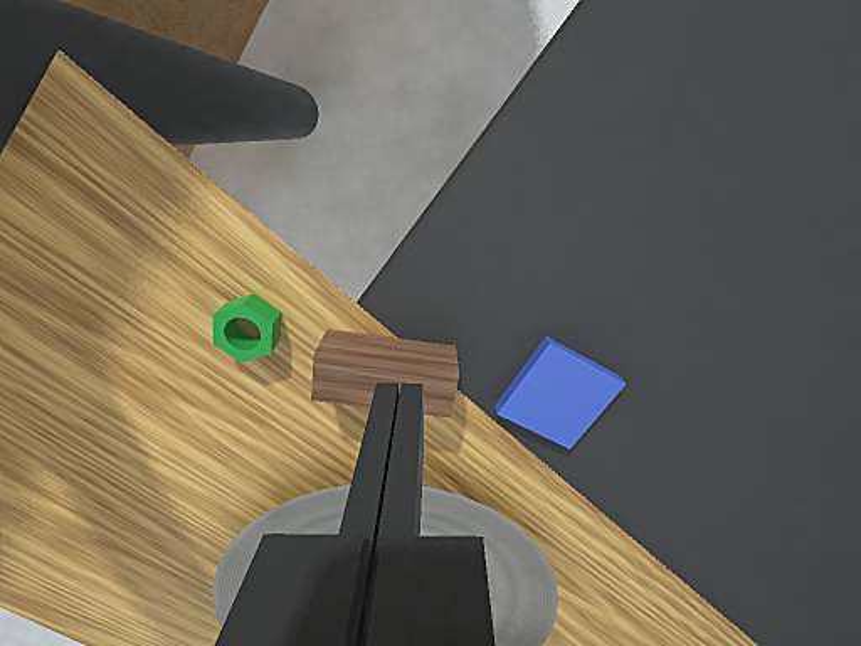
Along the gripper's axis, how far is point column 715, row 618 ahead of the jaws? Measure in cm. 14.7cm
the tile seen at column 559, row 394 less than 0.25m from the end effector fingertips yes
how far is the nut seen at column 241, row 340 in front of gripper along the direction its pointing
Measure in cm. 12.7cm
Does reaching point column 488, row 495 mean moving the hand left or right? right
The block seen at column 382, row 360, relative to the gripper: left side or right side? left
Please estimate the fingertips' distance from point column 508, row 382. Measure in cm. 16.8cm
